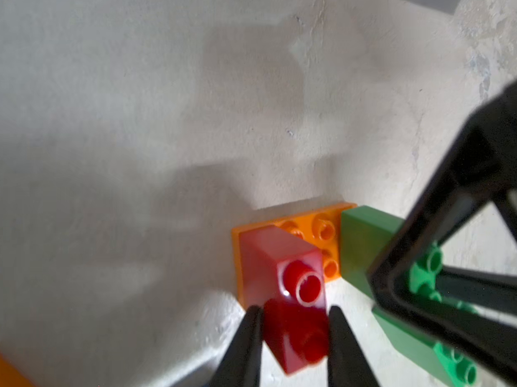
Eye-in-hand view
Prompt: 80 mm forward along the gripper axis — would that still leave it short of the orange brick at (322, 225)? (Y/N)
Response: N

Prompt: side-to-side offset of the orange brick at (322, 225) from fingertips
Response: right by 0.011 m

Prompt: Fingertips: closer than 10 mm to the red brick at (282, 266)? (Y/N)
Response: N

